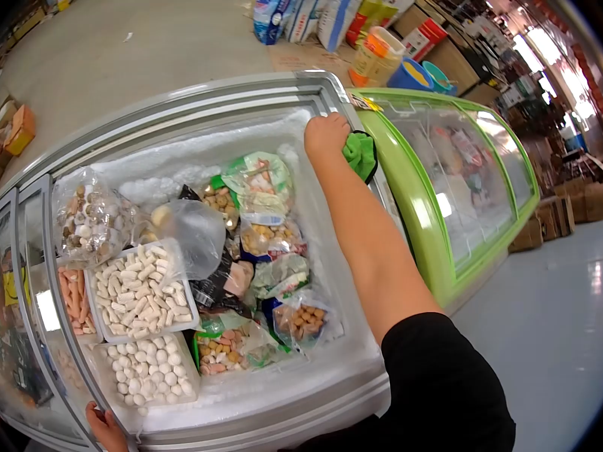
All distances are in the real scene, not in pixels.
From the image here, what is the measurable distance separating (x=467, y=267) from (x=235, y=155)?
2.245 ft

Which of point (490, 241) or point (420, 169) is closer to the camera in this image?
point (420, 169)

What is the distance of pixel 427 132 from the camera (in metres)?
0.731

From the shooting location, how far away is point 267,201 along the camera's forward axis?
0.666 metres

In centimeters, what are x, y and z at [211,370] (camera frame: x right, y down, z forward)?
(-25.3, 41.3, 53.0)

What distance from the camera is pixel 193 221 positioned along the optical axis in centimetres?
52.2

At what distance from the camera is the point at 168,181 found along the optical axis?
0.533 m

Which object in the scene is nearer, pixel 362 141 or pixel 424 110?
pixel 362 141

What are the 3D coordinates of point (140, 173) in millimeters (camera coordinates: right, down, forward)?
(-379, -127, 440)

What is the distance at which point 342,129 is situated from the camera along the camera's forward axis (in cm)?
42.0

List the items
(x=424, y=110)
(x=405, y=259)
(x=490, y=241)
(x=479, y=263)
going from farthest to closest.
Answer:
(x=424, y=110) → (x=490, y=241) → (x=479, y=263) → (x=405, y=259)

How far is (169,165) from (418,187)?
567 mm

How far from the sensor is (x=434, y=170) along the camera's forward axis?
2.673 ft

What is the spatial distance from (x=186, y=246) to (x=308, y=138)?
1.133 feet

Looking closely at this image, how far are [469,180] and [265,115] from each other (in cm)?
91.6

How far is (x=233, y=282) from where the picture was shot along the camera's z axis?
568mm

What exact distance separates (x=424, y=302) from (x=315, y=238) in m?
0.506

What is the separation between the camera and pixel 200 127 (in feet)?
1.419

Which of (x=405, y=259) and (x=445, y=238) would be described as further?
(x=445, y=238)

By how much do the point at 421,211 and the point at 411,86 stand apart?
1.684 metres

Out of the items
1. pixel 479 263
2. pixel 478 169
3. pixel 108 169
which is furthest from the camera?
pixel 478 169

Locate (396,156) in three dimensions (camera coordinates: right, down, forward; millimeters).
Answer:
(212, -156, 469)

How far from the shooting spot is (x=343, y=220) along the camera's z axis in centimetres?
33.3
